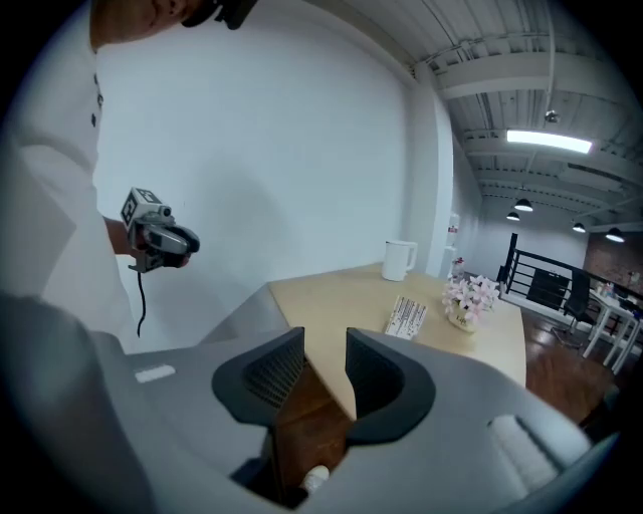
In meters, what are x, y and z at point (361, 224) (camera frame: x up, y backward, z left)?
(0.220, -1.013, -0.264)

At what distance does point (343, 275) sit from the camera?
0.909m

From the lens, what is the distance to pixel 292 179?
0.705 meters

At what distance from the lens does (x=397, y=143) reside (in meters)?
1.030

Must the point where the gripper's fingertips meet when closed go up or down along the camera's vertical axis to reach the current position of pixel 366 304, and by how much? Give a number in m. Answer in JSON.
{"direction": "down", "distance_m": 0.148}

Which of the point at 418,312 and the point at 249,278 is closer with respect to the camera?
the point at 418,312

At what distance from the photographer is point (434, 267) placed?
4.493 feet

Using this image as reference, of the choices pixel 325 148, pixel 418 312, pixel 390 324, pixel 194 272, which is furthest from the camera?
pixel 325 148

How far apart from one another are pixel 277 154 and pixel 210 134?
0.323 meters

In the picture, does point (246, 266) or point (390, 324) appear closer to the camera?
point (390, 324)

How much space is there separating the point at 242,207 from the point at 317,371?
26.73 inches

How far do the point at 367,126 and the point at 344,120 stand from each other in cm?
20.8

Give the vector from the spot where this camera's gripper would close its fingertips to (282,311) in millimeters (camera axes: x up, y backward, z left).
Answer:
(-152, -424, 140)

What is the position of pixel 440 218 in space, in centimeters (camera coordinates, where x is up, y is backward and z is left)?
(36.0, -120.6, -111.5)

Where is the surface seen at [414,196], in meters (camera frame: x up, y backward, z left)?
(0.569, -1.254, -0.866)

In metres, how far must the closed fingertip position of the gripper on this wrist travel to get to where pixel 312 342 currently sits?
0.346

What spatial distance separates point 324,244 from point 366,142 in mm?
766

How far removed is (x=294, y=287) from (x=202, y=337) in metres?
0.583

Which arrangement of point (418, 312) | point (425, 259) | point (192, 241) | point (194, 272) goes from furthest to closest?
point (425, 259) → point (194, 272) → point (418, 312) → point (192, 241)

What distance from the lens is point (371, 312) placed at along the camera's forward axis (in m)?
0.543

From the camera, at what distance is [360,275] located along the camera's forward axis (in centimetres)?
92.1

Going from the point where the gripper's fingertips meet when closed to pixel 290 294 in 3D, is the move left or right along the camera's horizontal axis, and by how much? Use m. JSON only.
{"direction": "left", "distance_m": 0.135}

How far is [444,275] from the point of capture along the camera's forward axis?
1.666m

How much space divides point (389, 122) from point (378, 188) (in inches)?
23.93

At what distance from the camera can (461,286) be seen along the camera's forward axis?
40.9 cm

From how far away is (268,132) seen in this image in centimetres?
58.0

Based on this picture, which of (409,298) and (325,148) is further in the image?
(325,148)
